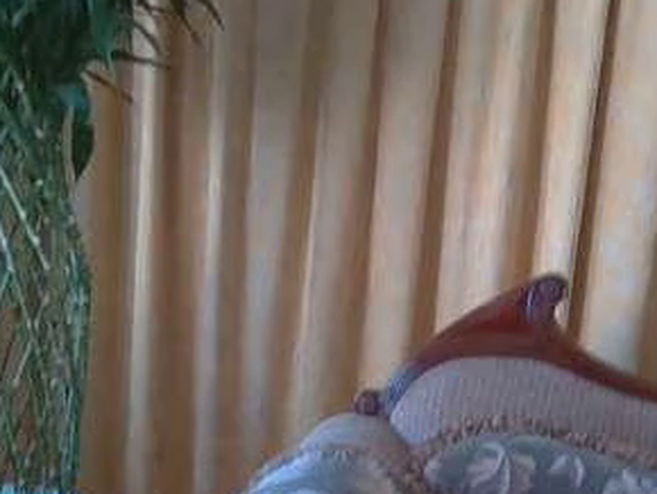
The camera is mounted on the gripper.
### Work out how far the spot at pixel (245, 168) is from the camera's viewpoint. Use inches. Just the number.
90.1

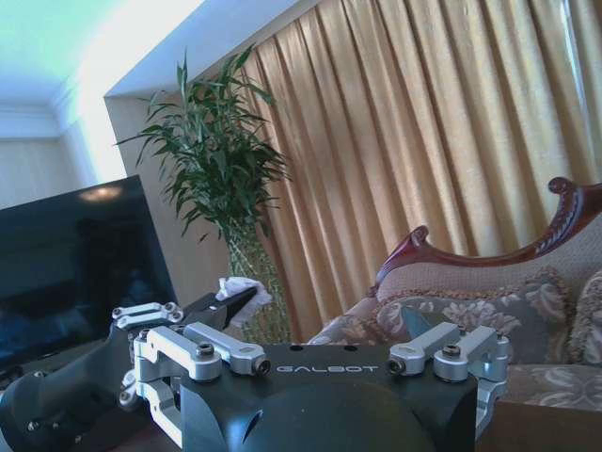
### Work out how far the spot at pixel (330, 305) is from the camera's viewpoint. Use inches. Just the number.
105.8

